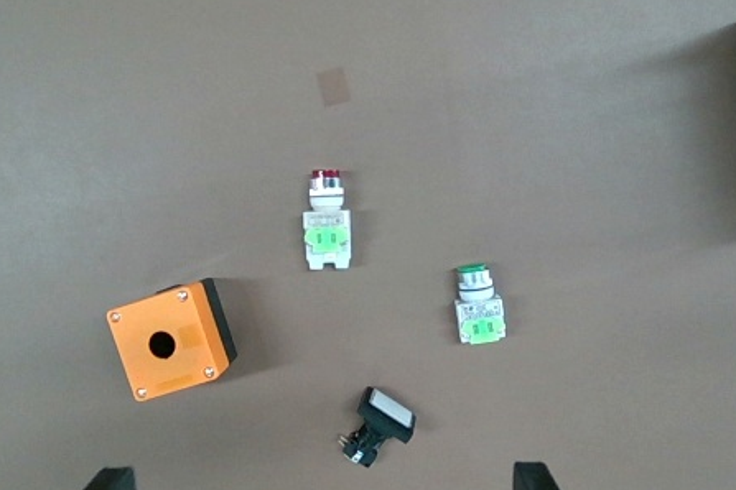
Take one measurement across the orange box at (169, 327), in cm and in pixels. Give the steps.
Real size ≈ 7.7 cm
Opposite edges: (158, 294), (190, 387)
Size in the image = √((190 - 158)² + (387 - 294)²) = 98 px
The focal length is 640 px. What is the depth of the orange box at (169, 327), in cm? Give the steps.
Depth = focal length · real size / size in the image = 640 · 7.7 / 98 = 50.3 cm
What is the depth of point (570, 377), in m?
0.55
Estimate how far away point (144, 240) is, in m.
0.56
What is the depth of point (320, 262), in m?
0.53
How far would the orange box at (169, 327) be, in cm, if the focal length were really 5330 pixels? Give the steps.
Depth = focal length · real size / size in the image = 5330 · 7.7 / 98 = 418.8 cm
